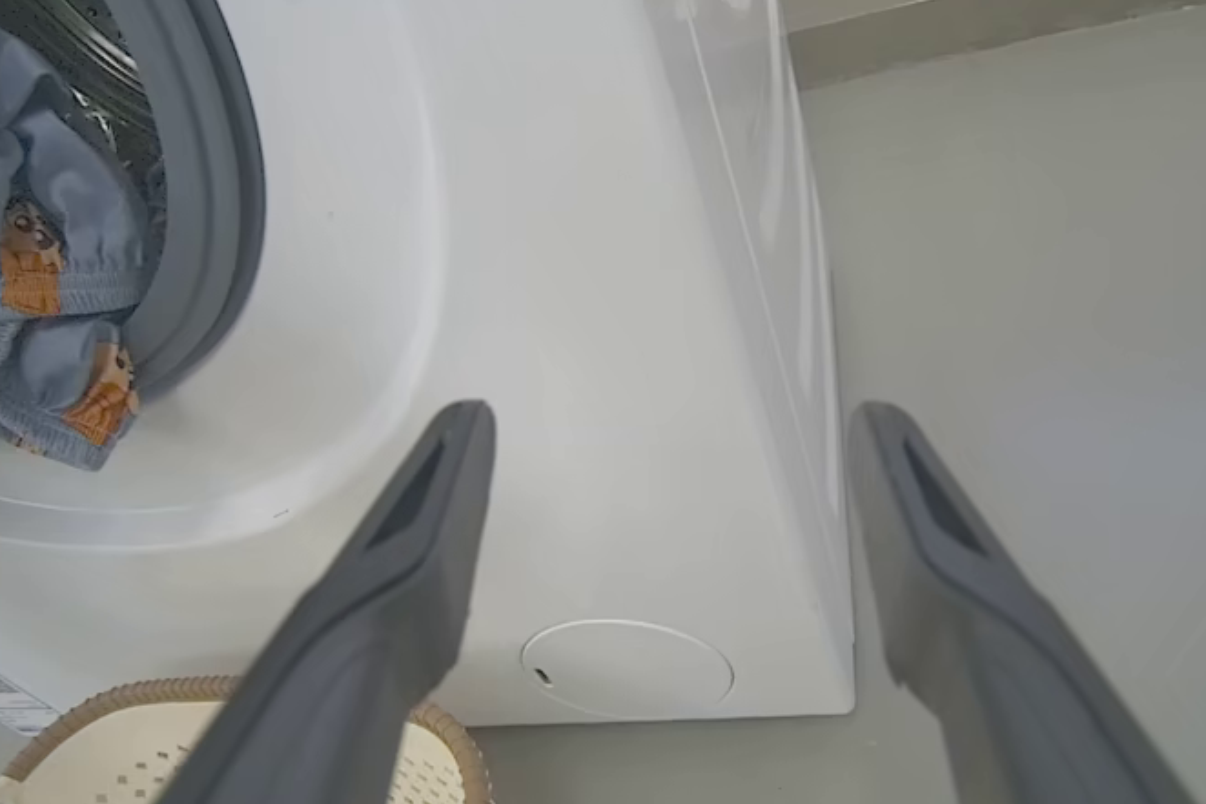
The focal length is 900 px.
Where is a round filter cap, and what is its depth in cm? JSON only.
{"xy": [625, 668], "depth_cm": 42.8}
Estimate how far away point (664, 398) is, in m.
0.307
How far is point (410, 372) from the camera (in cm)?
31.5
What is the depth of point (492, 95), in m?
0.241
